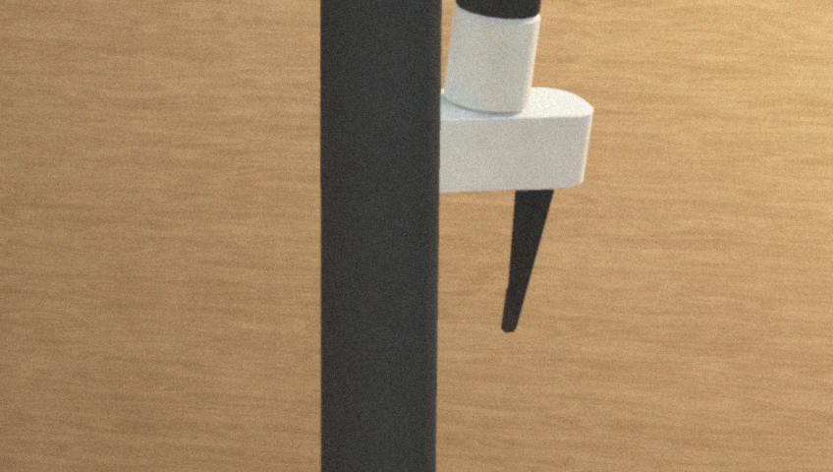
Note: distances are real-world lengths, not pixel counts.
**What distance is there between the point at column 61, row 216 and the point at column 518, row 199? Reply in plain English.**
About 333 cm, straight-line.

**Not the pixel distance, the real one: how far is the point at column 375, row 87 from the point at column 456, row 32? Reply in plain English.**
They're about 37 cm apart.

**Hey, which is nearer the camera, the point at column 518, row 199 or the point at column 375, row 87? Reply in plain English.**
The nearer one is the point at column 375, row 87.

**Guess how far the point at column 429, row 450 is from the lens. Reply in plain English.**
Around 86 cm.

